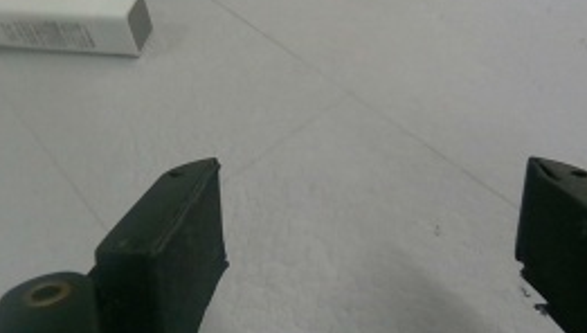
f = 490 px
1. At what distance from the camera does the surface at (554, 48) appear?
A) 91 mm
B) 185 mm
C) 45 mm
B)
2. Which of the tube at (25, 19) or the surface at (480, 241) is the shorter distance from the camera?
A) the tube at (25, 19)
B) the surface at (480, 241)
B)
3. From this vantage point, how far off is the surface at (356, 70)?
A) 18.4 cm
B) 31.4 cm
A)
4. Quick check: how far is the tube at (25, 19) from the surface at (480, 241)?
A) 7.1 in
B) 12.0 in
A)
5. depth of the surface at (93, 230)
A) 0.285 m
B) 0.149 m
B)
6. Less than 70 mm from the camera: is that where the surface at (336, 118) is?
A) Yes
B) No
B)
